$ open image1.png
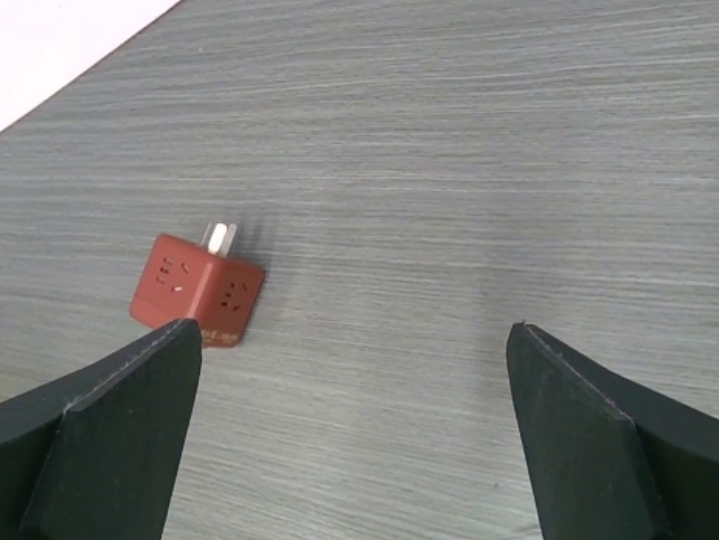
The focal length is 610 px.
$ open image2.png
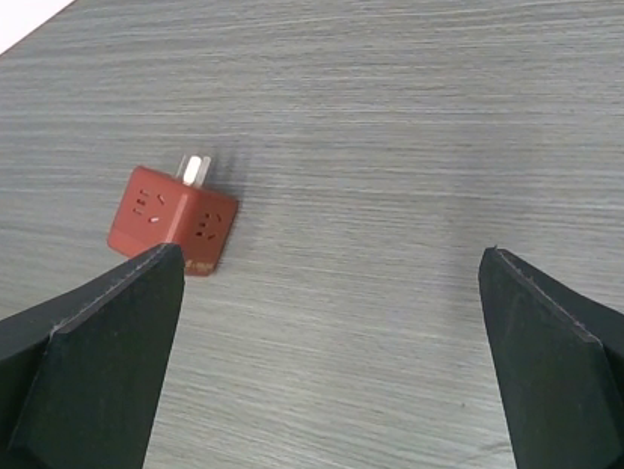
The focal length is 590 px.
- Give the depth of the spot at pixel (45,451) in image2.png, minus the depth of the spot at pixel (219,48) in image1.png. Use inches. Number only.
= -14.8
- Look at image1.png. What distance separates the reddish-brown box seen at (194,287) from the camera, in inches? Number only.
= 14.4
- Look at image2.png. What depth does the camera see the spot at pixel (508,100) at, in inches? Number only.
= 13.5
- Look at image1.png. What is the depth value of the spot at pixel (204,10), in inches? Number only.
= 18.7
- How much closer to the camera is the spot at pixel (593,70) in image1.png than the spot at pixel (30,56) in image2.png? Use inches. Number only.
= 7.2
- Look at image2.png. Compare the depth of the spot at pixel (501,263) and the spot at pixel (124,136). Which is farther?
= spot at pixel (124,136)
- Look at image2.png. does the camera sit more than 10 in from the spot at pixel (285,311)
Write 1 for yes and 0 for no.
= 1
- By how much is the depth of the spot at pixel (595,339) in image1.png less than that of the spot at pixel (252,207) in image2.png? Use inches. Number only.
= 3.5
